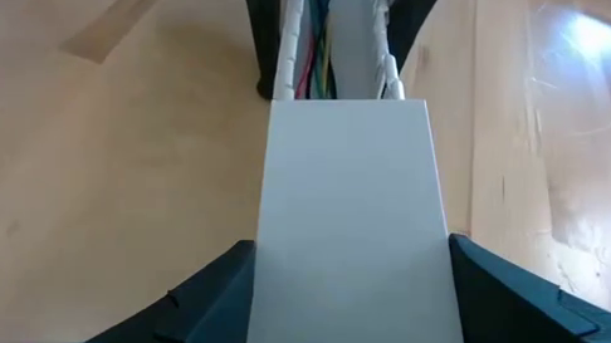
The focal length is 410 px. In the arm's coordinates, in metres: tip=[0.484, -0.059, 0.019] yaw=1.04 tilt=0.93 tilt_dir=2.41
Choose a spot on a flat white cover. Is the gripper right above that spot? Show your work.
Flat white cover: pixel (350, 219)
Going straight down, the gripper lands at: (365, 264)
Gap right in the picture ≈ -0.008 m
Gap up in the picture ≈ 0.004 m
Picture right, in the arm's axes = (cos(yaw), sin(yaw)) = (cos(1.04), sin(1.04)) = (0.506, 0.862)
Picture up, in the arm's axes = (-sin(yaw), cos(yaw)) = (-0.862, 0.506)
Move = gap right × picture right + gap up × picture up = -0.008 × (0.506, 0.862) + 0.004 × (-0.862, 0.506) = (-0.007, -0.005) m
New position = tip + move = (0.484, -0.059) + (-0.007, -0.005) = (0.477, -0.064) m
Length of the move = √((-0.007)² + (-0.005)²) = 0.009 m
Lined up (within 0.02 m)? 0.009 < 0.02, so yes
